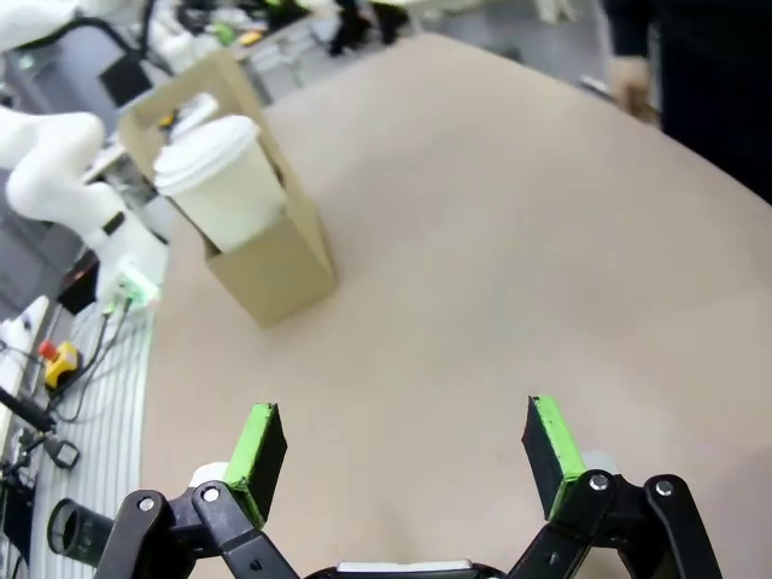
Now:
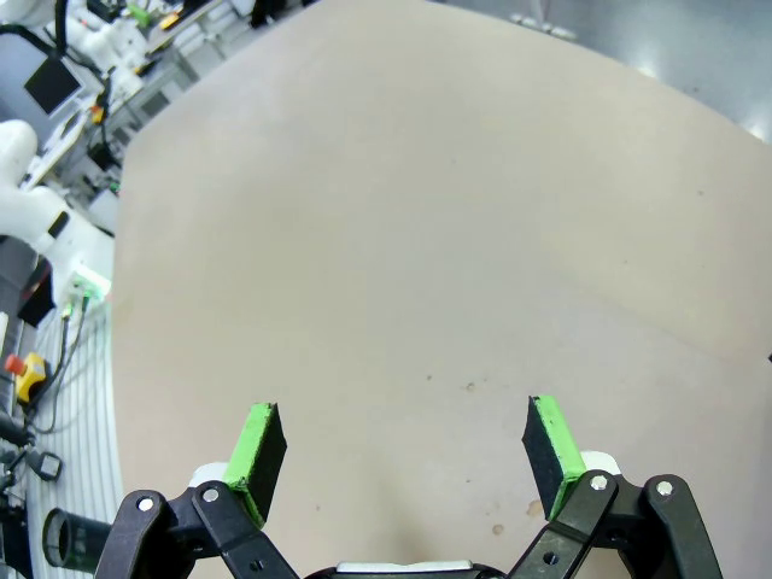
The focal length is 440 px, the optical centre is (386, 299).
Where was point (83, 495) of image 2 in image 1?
[96, 489]
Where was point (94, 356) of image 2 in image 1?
[129, 357]
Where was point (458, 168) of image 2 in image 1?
[522, 234]
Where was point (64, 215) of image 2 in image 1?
[121, 215]
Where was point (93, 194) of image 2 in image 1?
[151, 195]
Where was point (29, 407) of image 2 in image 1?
[55, 393]
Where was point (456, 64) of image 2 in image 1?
[529, 125]
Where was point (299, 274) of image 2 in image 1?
[350, 319]
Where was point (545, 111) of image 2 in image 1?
[613, 186]
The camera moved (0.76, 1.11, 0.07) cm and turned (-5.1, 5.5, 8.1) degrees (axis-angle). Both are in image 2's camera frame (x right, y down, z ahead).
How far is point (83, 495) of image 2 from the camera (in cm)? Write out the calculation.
Match in image 1: (96, 489)
Lens distortion: too large to triangulate
Depth by eye ~ 51.8 cm
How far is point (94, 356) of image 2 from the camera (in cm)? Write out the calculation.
Match in image 1: (129, 357)
Lens distortion: too large to triangulate
Depth by eye ~ 67.9 cm
